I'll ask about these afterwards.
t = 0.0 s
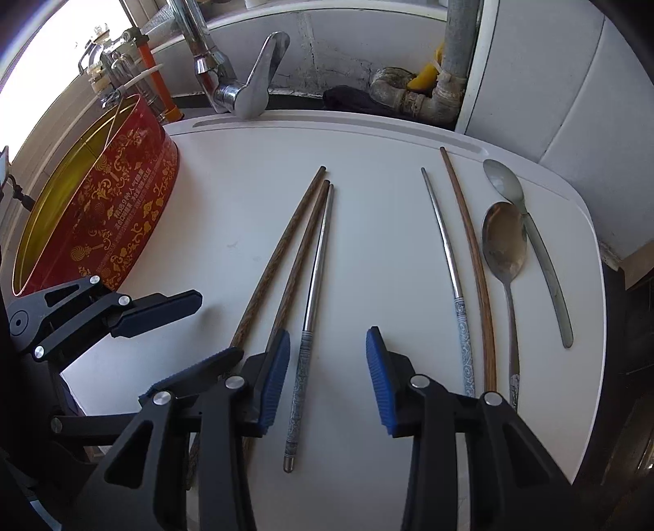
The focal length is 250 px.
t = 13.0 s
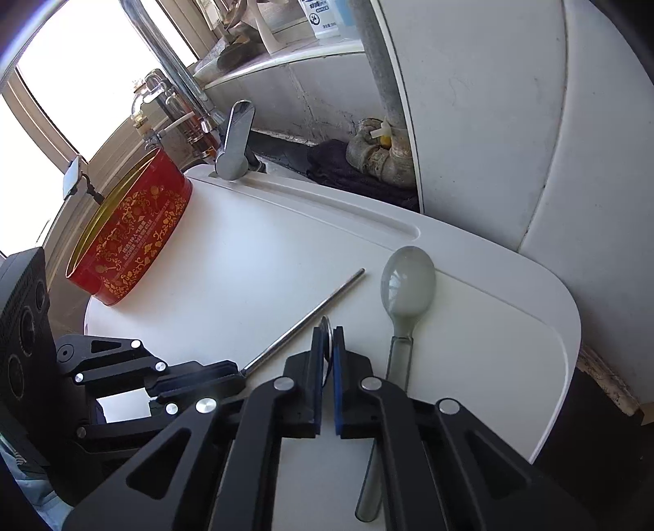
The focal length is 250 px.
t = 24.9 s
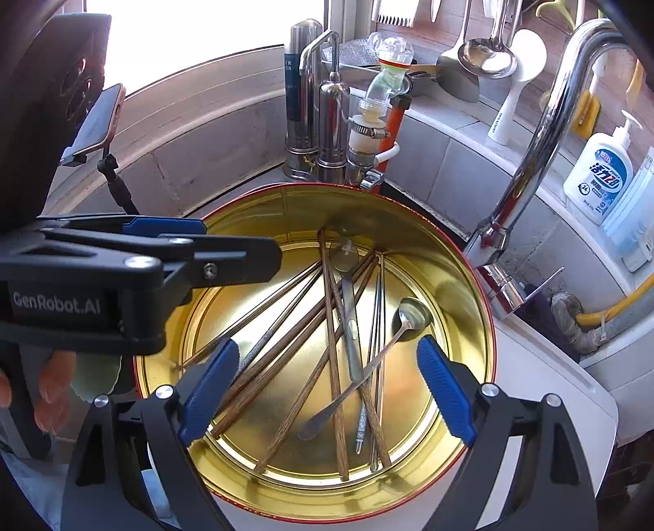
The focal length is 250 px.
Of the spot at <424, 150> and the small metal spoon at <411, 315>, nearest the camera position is the small metal spoon at <411, 315>.
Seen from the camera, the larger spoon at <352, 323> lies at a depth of 23.2 cm.
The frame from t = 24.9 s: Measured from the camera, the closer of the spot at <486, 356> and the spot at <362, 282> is the spot at <486, 356>.
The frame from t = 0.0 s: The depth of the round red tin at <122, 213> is 14.4 cm.
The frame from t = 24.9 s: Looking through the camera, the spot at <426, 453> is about 15.6 cm away.
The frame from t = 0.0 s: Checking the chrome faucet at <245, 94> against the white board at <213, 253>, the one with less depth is the white board.
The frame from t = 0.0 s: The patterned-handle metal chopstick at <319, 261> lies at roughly 14.8 cm from the camera.
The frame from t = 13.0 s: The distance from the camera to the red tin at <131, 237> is 23.1 cm.
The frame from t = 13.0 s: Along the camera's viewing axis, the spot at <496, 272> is 12.5 cm out.
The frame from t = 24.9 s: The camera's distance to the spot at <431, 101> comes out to 36.5 cm.
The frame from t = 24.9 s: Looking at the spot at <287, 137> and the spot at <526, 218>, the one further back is the spot at <287, 137>.
